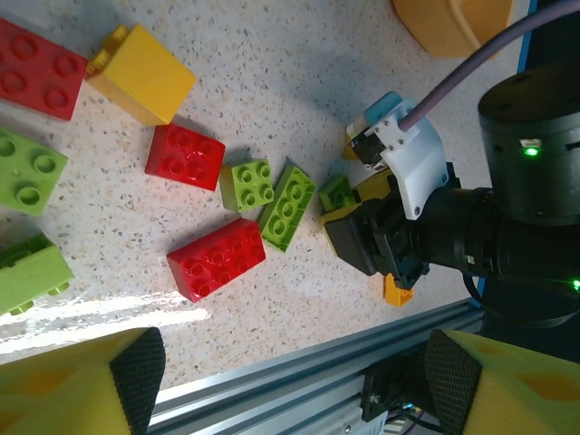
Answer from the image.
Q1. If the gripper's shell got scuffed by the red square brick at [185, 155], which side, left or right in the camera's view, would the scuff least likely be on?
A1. right

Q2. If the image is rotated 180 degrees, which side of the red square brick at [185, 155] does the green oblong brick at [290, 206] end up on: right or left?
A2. left

